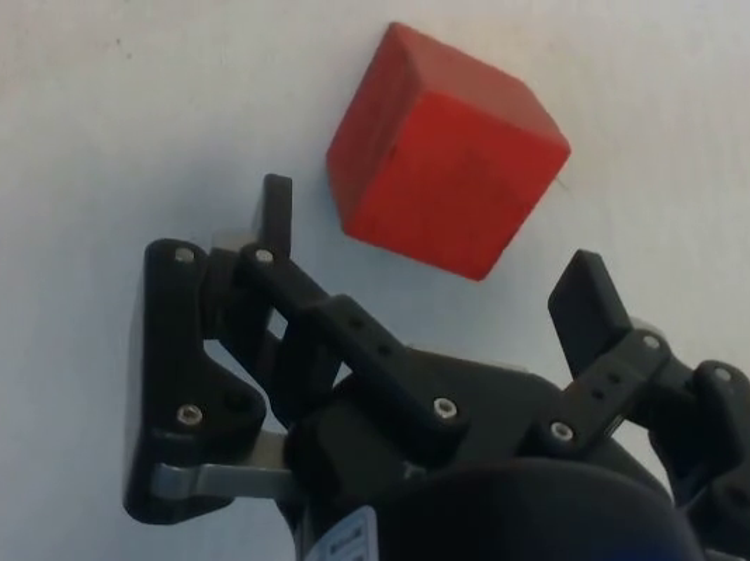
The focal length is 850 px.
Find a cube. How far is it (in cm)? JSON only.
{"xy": [448, 150], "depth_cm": 23.4}
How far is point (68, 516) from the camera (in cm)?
38.6
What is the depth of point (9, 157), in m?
0.274
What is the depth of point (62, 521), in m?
0.388
